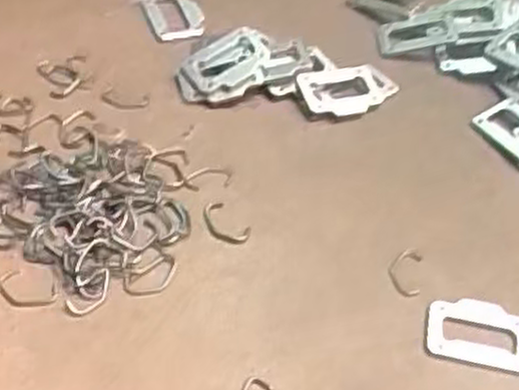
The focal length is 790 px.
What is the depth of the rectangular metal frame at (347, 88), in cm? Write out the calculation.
Endpoints: (300, 98), (398, 87)
Real span ≈ 6.5 cm
Span in the image = sqrt((398 - 300)^2 + (98 - 87)^2) = 99 px
Distance = focal length * real span / span in the image = 790 * 6.5 / 99 = 51.9 cm
